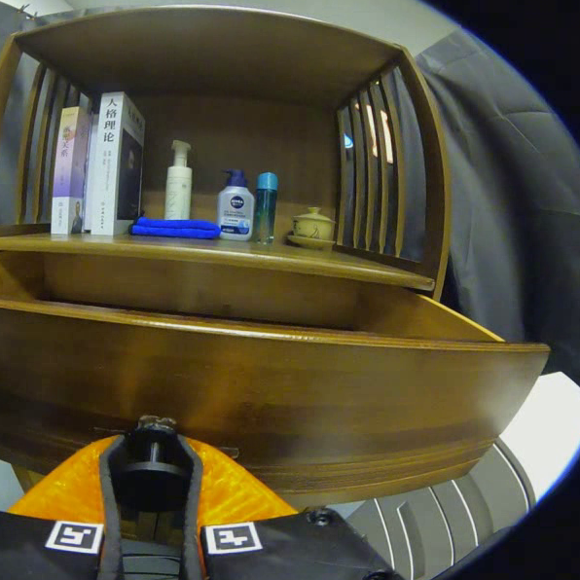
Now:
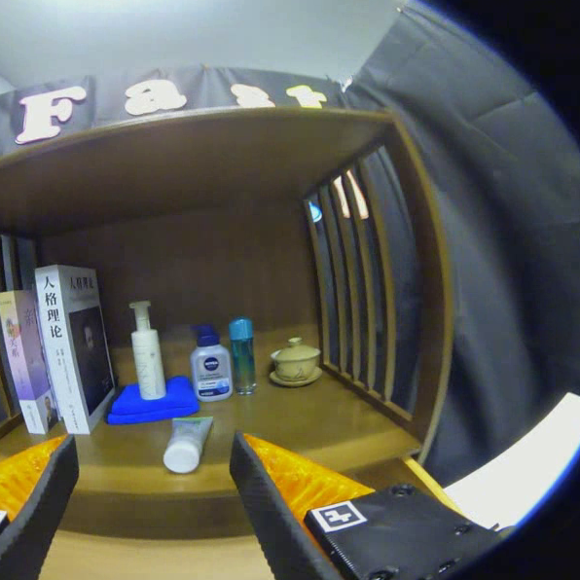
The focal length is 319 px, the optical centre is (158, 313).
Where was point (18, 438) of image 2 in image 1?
[40, 235]
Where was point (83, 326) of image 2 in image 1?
[129, 148]
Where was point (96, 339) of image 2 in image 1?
[135, 166]
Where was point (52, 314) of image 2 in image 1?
[108, 124]
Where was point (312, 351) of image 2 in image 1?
[329, 219]
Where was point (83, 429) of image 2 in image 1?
[107, 230]
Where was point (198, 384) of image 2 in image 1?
[221, 219]
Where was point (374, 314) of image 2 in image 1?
[385, 180]
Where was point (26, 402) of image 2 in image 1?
[60, 199]
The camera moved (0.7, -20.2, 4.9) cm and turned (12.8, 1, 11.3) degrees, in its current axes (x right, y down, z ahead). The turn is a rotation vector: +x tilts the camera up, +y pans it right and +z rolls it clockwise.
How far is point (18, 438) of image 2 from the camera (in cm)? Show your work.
Same point in image 1: (40, 235)
Lens distortion: too large to triangulate
Depth: about 39.8 cm
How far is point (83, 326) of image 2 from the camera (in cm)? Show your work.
Same point in image 1: (129, 148)
Lens distortion: too large to triangulate
Depth: about 45.4 cm
